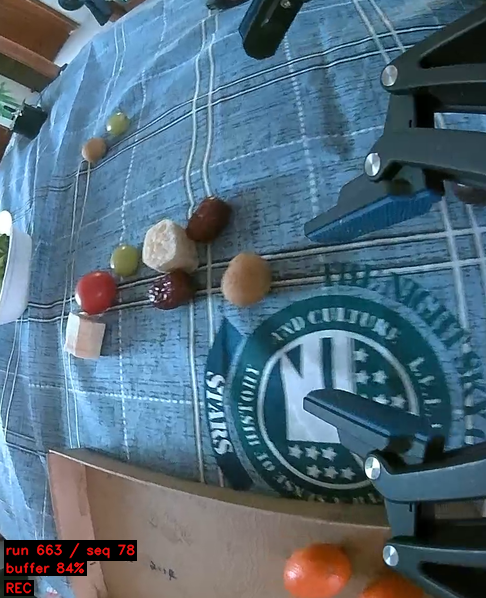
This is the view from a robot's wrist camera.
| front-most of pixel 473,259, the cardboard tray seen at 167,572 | Pixel 473,259. |
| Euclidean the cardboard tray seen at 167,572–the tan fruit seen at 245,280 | 22.0 centimeters. |
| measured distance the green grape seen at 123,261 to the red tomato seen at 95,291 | 3.0 centimeters. |
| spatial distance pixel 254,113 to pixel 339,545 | 26.8 centimeters. |
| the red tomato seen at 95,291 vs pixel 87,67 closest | The red tomato seen at 95,291. |
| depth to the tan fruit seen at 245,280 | 15.9 centimeters. |
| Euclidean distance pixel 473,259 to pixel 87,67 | 51.7 centimeters. |
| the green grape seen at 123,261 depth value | 21.7 centimeters. |
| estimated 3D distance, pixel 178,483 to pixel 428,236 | 18.6 centimeters. |
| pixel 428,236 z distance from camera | 13.4 centimeters. |
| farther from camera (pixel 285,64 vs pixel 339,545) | Pixel 285,64. |
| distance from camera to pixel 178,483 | 15.7 centimeters. |
